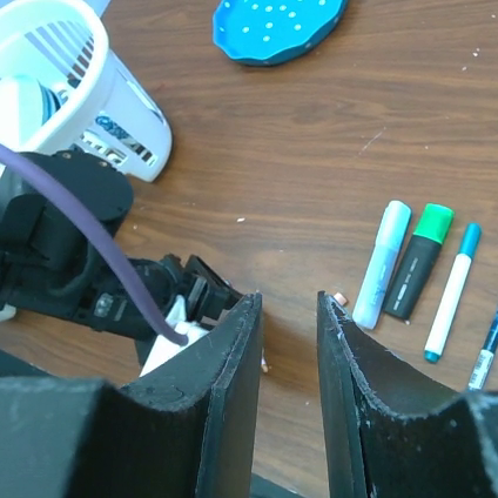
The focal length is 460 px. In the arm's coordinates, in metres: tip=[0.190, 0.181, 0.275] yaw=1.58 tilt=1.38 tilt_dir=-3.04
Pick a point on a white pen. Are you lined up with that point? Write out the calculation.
White pen: at (455, 283)
Spot straight below the gripper: (423, 412)
Gap right in the picture ≈ 0.040 m
Gap up in the picture ≈ 0.099 m
Picture right, in the arm's axes = (cos(yaw), sin(yaw)) = (cos(1.58), sin(1.58)) = (-0.009, 1.000)
Picture up, in the arm's axes = (-sin(yaw), cos(yaw)) = (-1.000, -0.009)
Move = gap right * picture right + gap up * picture up = 0.040 * (-0.009, 1.000) + 0.099 * (-1.000, -0.009) = (-0.099, 0.039) m
Target = tip + move = (0.190, 0.181) + (-0.099, 0.039) = (0.091, 0.220) m
Length of the move = sqrt((-0.099)^2 + 0.039^2) = 0.106 m
Lined up (within 0.02 m)? 0.106 >= 0.02, so no
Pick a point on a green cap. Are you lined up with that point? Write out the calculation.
Green cap: at (437, 217)
Spot straight below the gripper: (423, 412)
Gap right in the picture ≈ 0.035 m
Gap up in the picture ≈ 0.157 m
Picture right, in the arm's axes = (cos(yaw), sin(yaw)) = (cos(1.58), sin(1.58)) = (-0.009, 1.000)
Picture up, in the arm's axes = (-sin(yaw), cos(yaw)) = (-1.000, -0.009)
Move = gap right * picture right + gap up * picture up = 0.035 * (-0.009, 1.000) + 0.157 * (-1.000, -0.009) = (-0.157, 0.034) m
Target = tip + move = (0.190, 0.181) + (-0.157, 0.034) = (0.033, 0.215) m
Length of the move = sqrt((-0.157)^2 + 0.034^2) = 0.161 m
Lined up (within 0.02 m)? 0.161 >= 0.02, so no
